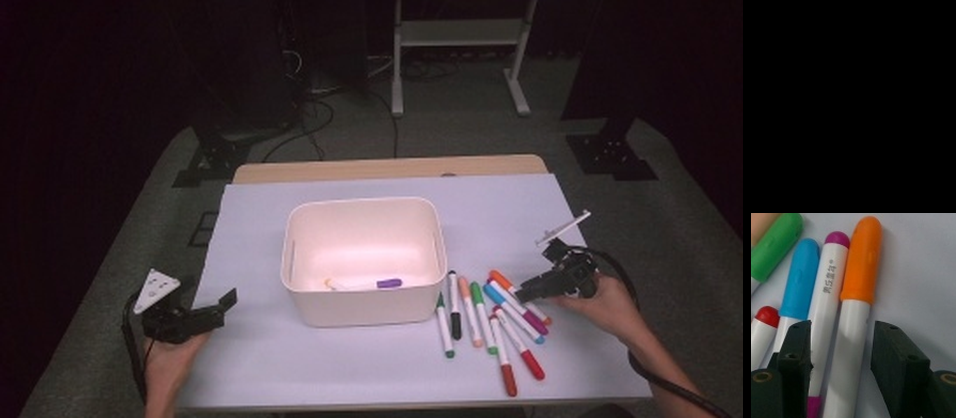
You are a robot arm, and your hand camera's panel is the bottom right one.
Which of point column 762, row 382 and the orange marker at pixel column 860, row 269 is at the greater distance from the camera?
The orange marker at pixel column 860, row 269.
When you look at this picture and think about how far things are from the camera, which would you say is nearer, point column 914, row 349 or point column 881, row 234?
Point column 914, row 349.
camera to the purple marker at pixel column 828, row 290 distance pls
125 millimeters.
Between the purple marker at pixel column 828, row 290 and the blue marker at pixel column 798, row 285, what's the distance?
17 millimeters.
